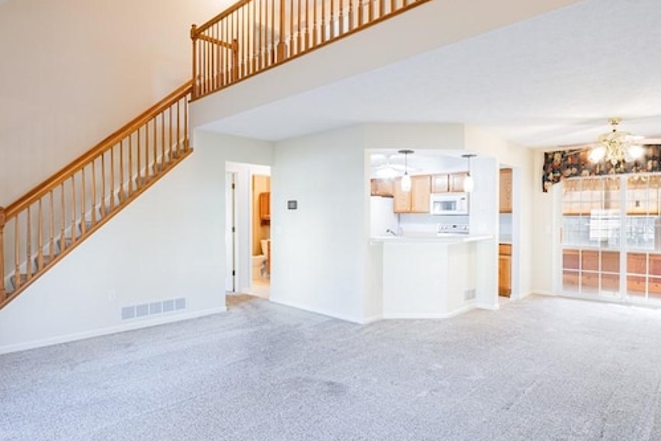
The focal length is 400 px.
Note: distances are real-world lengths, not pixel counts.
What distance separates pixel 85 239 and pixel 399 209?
5.70 m

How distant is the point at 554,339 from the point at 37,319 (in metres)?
5.36

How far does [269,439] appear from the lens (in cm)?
239

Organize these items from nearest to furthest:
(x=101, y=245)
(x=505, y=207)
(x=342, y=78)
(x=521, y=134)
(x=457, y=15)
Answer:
(x=457, y=15) → (x=342, y=78) → (x=101, y=245) → (x=521, y=134) → (x=505, y=207)

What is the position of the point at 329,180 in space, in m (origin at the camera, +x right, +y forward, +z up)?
(-0.01, 5.32, 0.53)

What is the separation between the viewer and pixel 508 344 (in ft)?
13.4

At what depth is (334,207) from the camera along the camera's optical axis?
524 centimetres

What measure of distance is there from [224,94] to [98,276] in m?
2.48

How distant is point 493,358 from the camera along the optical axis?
3709mm

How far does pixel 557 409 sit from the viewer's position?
8.93ft

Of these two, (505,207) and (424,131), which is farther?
(505,207)

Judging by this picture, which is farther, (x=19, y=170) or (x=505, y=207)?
(x=505, y=207)

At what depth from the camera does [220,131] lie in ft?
17.9

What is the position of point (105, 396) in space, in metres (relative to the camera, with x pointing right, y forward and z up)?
(-1.66, 2.99, -1.30)

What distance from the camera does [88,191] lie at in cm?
529

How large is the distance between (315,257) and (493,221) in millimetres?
2618

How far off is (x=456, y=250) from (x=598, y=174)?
9.23 ft

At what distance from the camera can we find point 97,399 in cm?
295

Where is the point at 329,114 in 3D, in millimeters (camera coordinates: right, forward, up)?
(-9, 4435, 1178)

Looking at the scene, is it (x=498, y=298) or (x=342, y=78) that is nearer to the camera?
(x=342, y=78)

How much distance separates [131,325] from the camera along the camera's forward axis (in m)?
4.73

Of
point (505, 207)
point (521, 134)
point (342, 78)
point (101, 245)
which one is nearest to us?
point (342, 78)

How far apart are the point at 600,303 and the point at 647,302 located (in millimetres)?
634
